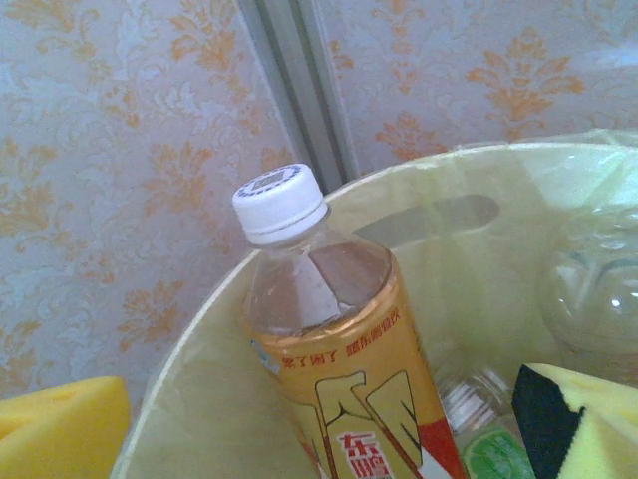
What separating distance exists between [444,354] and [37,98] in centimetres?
27.7

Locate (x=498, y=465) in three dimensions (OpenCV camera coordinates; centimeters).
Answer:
(9.9, 12.1, 20.9)

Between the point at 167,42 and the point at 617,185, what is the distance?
0.744ft

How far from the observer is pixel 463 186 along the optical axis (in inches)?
7.12

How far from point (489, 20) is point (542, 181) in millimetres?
93

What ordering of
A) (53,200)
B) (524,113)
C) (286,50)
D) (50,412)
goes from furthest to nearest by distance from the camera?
(286,50) → (524,113) → (53,200) → (50,412)

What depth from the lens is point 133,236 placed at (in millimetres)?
237

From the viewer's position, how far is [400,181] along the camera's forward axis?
0.179 meters

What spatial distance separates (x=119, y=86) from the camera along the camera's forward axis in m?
0.202

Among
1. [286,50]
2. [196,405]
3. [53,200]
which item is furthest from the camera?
[286,50]

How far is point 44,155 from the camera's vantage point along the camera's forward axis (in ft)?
0.606

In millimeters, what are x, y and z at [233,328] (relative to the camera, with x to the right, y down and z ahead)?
(-34, 38, 168)

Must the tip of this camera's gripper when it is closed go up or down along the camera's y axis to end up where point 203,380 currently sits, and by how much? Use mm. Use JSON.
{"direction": "down", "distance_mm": 21}

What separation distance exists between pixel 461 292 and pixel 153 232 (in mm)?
194

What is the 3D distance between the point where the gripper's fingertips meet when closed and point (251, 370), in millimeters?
90

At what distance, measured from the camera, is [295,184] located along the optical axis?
12.7 cm

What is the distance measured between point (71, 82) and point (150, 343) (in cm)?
17.2

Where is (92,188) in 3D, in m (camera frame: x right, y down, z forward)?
(-0.118, -0.028, 0.208)

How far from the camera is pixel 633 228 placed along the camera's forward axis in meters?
0.156

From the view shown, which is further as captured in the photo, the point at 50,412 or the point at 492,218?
the point at 492,218

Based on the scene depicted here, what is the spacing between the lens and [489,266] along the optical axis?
21.2 cm

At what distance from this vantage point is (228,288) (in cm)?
16.3

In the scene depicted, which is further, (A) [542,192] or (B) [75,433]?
(A) [542,192]

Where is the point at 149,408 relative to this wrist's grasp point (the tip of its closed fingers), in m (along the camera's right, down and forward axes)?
(-0.059, 0.024, 0.043)

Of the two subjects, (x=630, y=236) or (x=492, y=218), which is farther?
(x=492, y=218)

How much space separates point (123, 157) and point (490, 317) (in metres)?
0.236

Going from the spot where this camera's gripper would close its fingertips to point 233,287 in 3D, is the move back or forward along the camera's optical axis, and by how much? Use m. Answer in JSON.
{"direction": "forward", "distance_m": 0.072}
